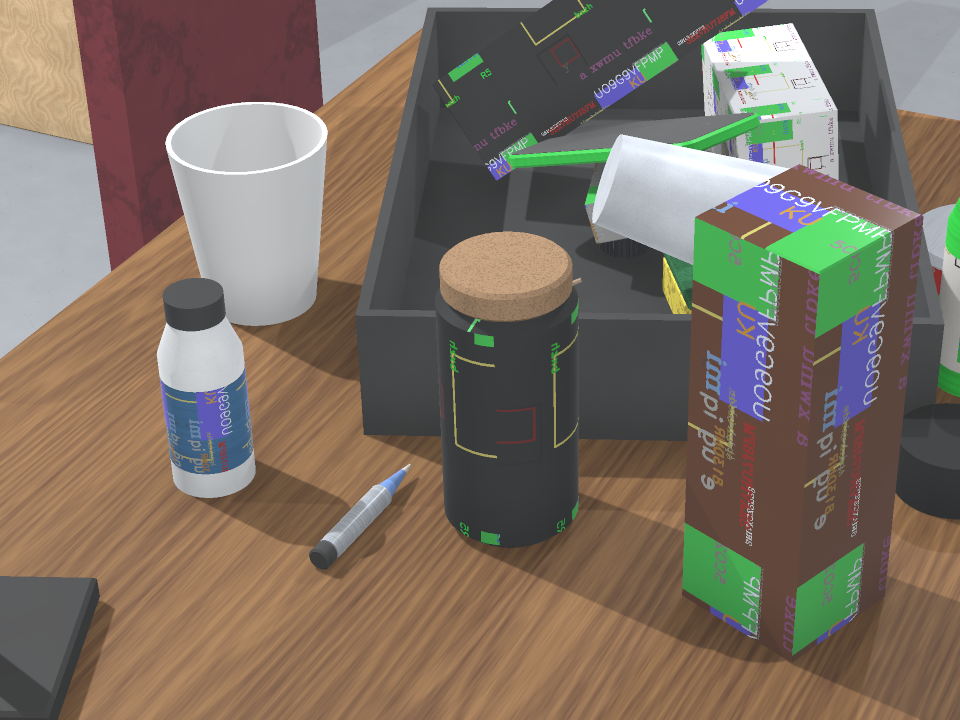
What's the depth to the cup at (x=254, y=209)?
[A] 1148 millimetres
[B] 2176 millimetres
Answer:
[A] 1148 millimetres
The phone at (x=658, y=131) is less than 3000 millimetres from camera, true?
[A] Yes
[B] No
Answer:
[A] Yes
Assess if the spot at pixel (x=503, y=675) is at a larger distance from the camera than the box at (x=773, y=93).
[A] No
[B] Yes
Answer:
[A] No
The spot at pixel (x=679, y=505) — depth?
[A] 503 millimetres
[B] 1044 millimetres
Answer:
[B] 1044 millimetres
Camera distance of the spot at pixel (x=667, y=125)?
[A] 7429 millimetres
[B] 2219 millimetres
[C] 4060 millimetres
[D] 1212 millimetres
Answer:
[D] 1212 millimetres
